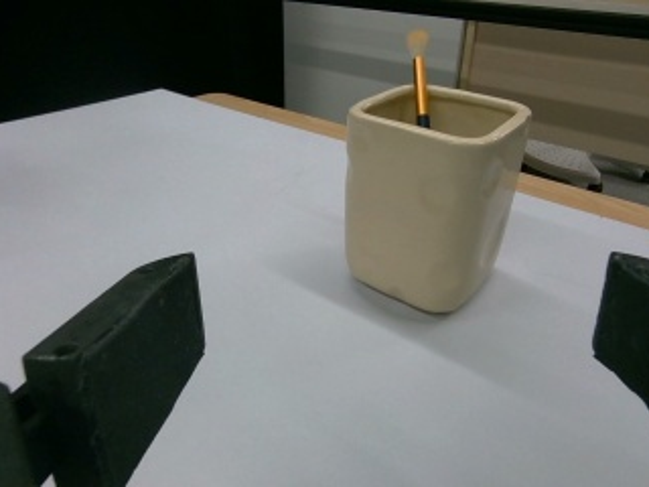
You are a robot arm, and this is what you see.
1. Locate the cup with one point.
(433,199)
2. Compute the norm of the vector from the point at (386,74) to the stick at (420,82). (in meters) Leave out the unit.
1.398
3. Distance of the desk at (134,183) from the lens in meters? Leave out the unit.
0.401
